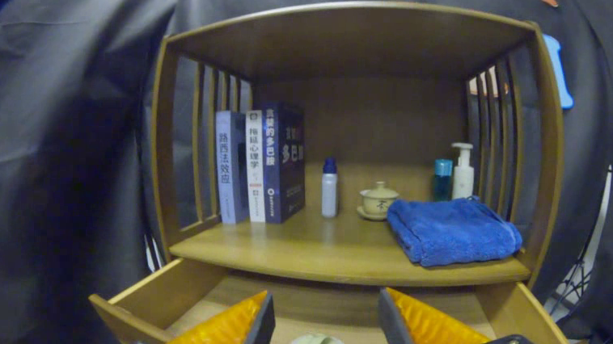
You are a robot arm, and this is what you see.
When the saucer at x=373, y=217 and the open drawer at x=133, y=297 are compared by camera distance, the farther is the saucer.
The range from the camera to the blue cap at x=330, y=167 is 21.6 inches.
The spot at pixel x=269, y=91 is at a depth of 26.2 inches.
The spot at pixel x=293, y=27 lies at roughly 13.5 inches from the camera.
The depth of the spot at pixel x=153, y=210 exceeds that of the spot at pixel x=468, y=214 by 11.3 inches.
Checking the spot at pixel x=245, y=207 against the spot at pixel x=442, y=24, the farther from the camera turns out to be the spot at pixel x=245, y=207.
